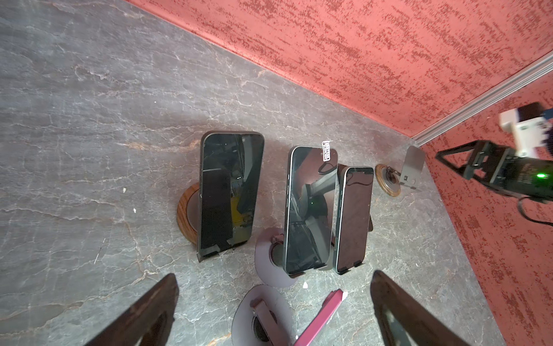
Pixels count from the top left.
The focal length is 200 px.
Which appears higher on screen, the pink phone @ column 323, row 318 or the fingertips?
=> The fingertips.
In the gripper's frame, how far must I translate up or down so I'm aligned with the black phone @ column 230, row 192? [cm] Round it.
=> 3 cm down.
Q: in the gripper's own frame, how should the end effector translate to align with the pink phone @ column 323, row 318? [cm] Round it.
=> 4 cm to the right, 8 cm down.
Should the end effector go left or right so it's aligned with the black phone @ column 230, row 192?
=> Left.
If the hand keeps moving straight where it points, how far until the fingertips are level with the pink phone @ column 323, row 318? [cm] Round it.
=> Approximately 3 cm.
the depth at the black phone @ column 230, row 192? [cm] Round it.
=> Approximately 22 cm.
